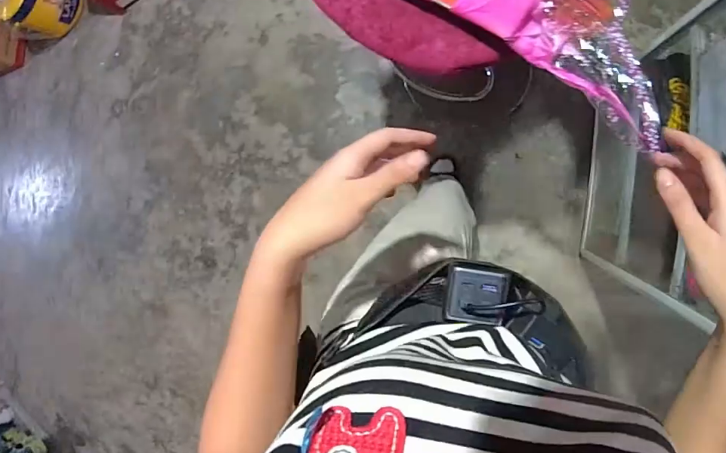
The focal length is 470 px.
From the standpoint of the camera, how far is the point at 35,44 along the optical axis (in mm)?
1712

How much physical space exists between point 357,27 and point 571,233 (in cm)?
98.4

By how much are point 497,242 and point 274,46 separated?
938 millimetres

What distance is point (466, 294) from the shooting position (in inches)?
14.70

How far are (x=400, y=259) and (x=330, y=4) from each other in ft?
1.134

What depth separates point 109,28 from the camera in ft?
5.197

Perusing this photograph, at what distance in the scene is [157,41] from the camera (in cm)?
153.4

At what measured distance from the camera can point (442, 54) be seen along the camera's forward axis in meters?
0.533

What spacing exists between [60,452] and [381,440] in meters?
2.766

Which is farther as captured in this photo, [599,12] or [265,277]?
[599,12]

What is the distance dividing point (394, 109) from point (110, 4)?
1277 millimetres

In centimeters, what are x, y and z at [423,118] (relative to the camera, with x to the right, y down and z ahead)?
(17.5, -32.0, 134.0)

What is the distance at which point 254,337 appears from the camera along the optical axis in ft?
1.084

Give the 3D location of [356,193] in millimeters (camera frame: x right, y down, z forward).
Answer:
(-5, -24, 333)

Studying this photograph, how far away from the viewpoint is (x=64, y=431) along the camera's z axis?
1905 mm

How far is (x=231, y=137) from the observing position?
4.968 ft

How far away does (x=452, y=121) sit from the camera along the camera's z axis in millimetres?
1294

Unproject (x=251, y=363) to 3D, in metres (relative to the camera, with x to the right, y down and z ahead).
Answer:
(-0.084, 0.100, 0.329)

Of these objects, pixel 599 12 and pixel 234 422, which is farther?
pixel 599 12

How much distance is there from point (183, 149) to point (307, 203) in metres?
1.386
